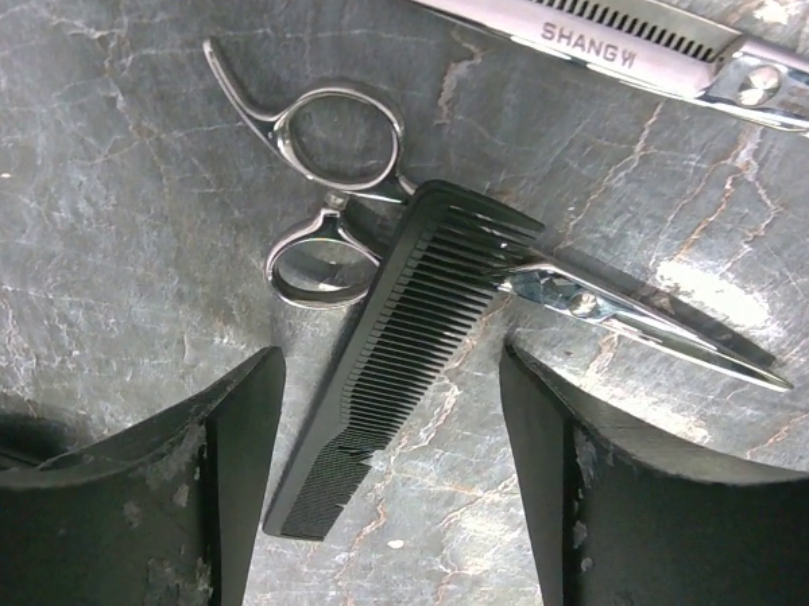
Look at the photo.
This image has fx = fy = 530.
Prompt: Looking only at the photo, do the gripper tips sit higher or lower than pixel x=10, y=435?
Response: In the photo, the gripper tips appear higher than pixel x=10, y=435.

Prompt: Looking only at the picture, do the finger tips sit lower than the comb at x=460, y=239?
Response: Yes.

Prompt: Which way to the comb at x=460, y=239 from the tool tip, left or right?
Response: Pretty sure it's right.

